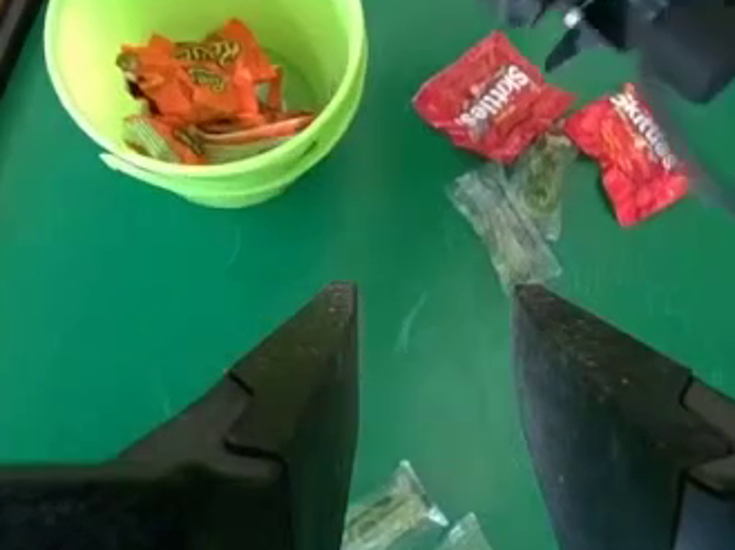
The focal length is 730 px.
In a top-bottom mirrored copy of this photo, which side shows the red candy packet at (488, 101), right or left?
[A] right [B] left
[A]
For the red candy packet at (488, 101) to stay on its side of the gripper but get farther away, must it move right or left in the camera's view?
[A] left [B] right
[B]
